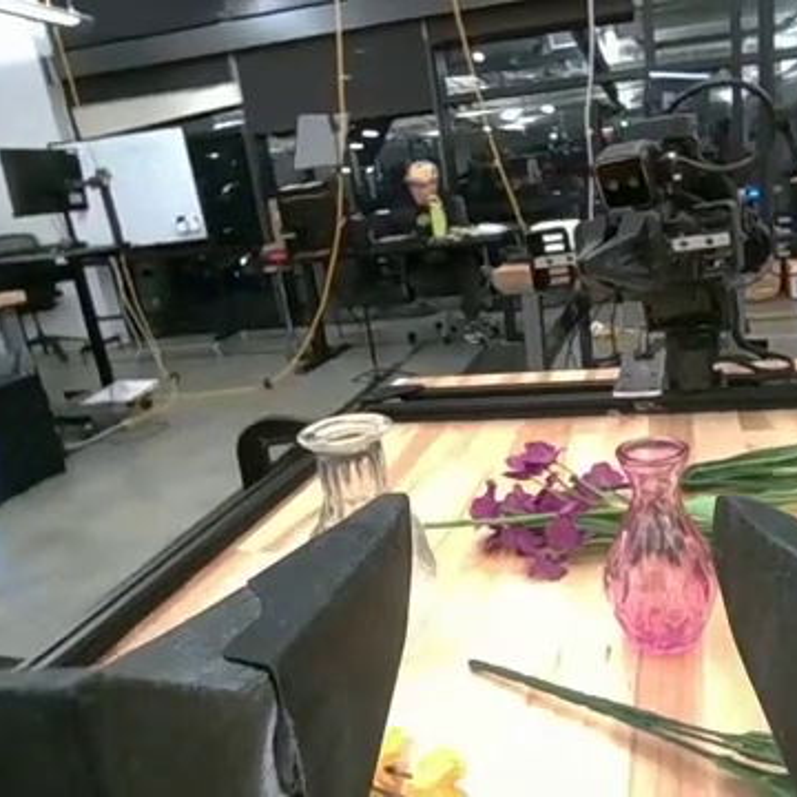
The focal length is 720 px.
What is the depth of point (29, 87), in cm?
474.0
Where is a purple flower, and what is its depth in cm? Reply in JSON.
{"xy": [530, 463], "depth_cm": 56.9}
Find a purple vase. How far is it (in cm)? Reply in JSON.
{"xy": [658, 576], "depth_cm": 37.2}
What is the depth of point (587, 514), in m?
0.490
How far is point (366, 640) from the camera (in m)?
0.081
